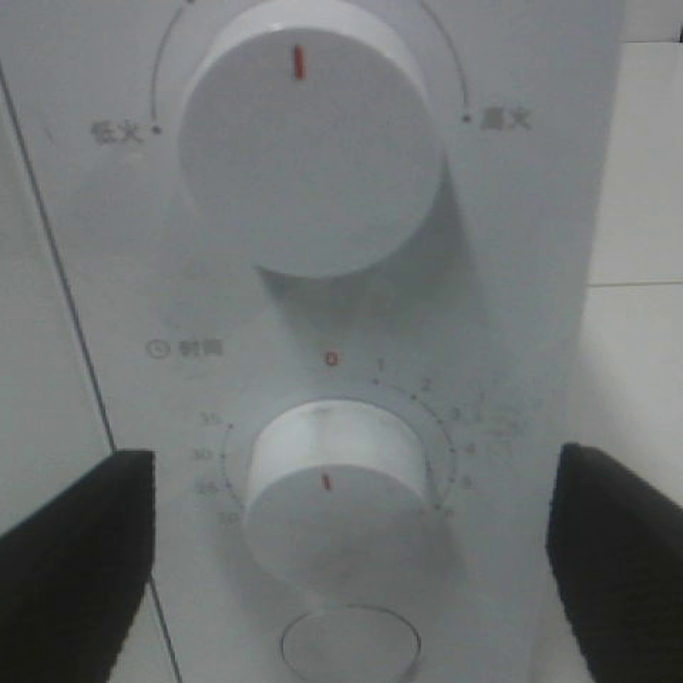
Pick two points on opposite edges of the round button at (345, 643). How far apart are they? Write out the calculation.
True size ≈ 3.5 cm
Opposite edges: (282, 643), (420, 643)
Size in the image = 420 - 282 = 138 px
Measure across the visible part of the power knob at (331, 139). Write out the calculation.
True size ≈ 3.5 cm
Opposite edges: (177, 139), (438, 139)
Size in the image = 438 - 177 = 261 px
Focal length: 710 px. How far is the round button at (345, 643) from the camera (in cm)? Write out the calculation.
Distance = focal length * true size / size in the image = 710 * 3.5 / 138 = 18.0 cm
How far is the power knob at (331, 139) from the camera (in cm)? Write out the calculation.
Distance = focal length * true size / size in the image = 710 * 3.5 / 261 = 9.5 cm
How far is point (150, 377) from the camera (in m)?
0.138
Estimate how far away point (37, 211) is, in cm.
12.0
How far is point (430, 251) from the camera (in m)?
0.123
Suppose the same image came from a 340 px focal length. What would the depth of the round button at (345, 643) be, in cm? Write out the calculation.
Distance = focal length * true size / size in the image = 340 * 3.5 / 138 = 8.6 cm
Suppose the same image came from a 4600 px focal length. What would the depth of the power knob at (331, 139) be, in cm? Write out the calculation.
Distance = focal length * true size / size in the image = 4600 * 3.5 / 261 = 61.7 cm
